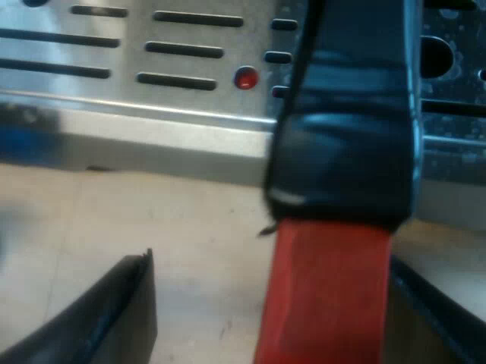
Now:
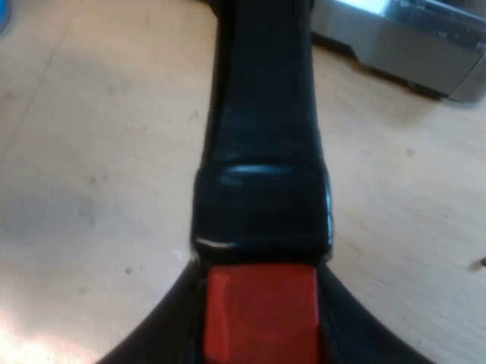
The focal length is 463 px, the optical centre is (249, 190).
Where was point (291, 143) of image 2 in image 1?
moved
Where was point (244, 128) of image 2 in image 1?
moved
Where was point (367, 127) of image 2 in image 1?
[443, 282]
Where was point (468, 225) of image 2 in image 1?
out of view
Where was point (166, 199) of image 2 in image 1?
out of view
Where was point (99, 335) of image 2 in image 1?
out of view
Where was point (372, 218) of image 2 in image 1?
out of view
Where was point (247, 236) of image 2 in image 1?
moved
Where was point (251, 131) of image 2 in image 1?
moved
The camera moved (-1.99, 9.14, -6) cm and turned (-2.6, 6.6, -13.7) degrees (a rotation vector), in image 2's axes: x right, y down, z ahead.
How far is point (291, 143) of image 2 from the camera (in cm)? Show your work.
Match in image 1: it moved, so can't triangulate
Estimated depth ≈ 9.6 cm
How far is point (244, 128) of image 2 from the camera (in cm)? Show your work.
Match in image 1: it moved, so can't triangulate
Estimated depth ≈ 9.7 cm
